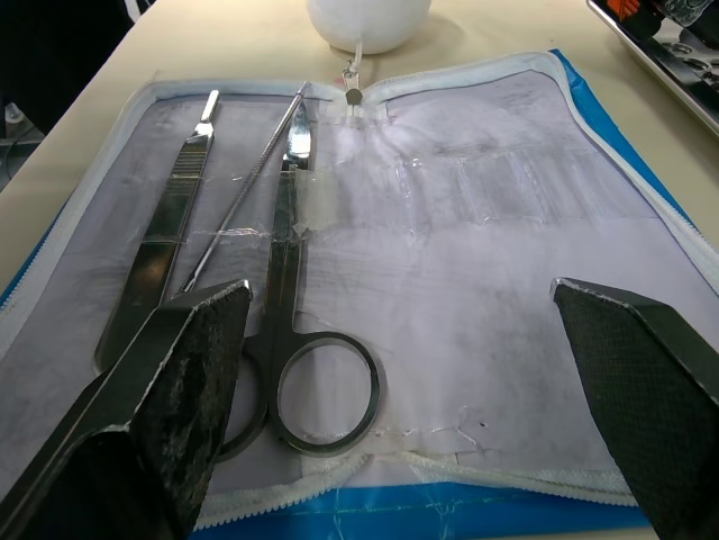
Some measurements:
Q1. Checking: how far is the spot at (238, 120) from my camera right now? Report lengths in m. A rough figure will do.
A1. 0.17

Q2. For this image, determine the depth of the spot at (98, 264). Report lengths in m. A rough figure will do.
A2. 0.12

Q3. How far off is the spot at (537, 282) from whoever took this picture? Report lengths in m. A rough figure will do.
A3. 0.11

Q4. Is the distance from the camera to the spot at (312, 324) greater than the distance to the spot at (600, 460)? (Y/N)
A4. Y

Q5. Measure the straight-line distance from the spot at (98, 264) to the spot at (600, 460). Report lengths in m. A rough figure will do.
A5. 0.13

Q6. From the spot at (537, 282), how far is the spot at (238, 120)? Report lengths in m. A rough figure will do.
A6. 0.12

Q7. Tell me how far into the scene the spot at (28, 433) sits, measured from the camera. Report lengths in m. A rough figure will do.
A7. 0.09

